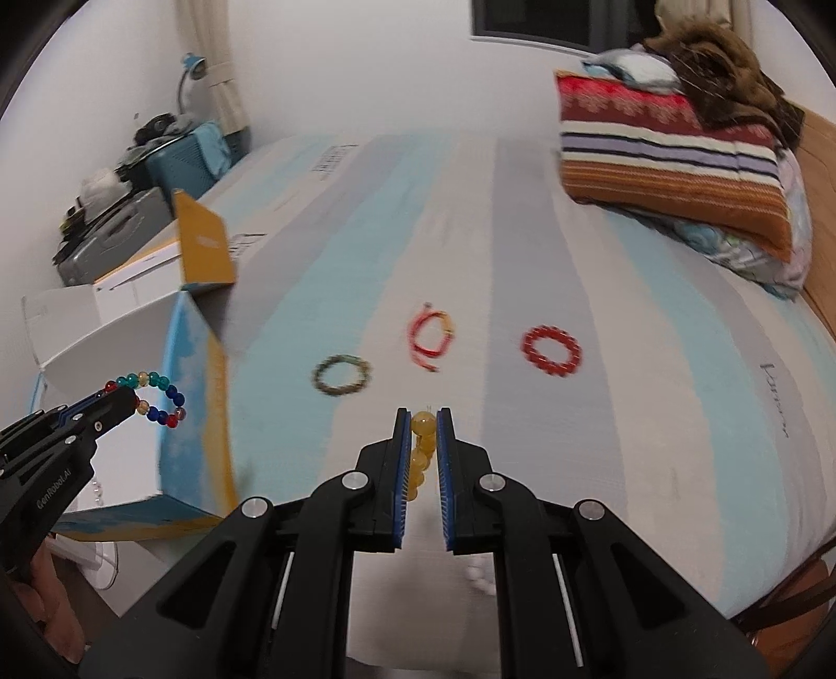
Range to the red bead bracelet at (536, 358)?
35.4 centimetres
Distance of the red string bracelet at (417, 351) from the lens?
36.5 centimetres
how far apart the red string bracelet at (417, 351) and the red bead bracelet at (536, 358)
13.8 centimetres
